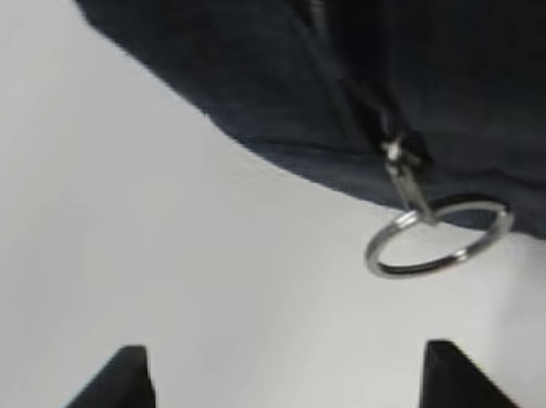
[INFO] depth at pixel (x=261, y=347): 247 mm.
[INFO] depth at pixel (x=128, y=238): 285 mm.
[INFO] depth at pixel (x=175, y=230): 275 mm.
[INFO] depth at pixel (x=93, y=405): 96 mm.
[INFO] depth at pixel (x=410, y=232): 231 mm.
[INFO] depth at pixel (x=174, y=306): 268 mm.
